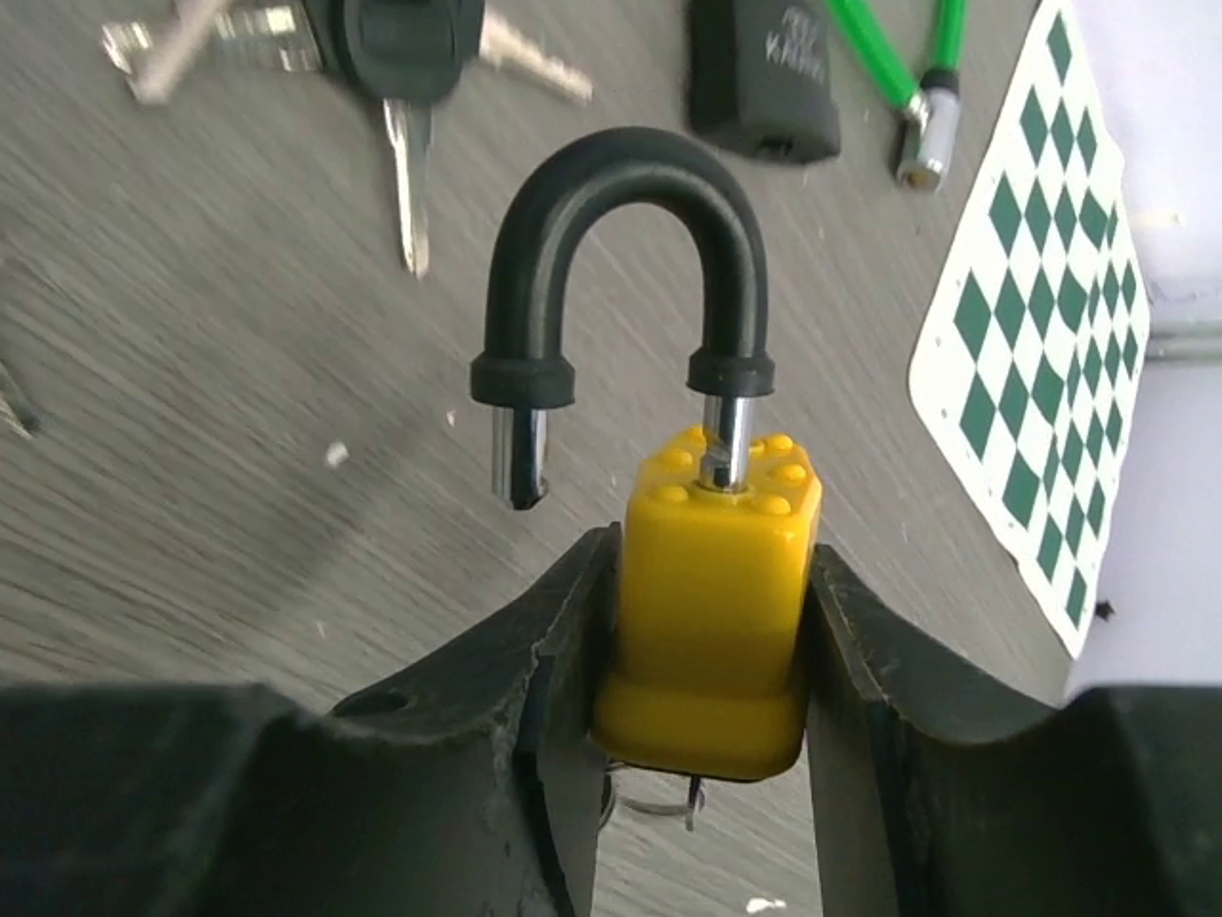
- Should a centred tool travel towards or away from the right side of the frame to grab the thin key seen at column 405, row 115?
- Away from
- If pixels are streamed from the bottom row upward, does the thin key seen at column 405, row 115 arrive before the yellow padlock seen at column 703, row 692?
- No
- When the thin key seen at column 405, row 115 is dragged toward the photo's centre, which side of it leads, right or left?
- Right
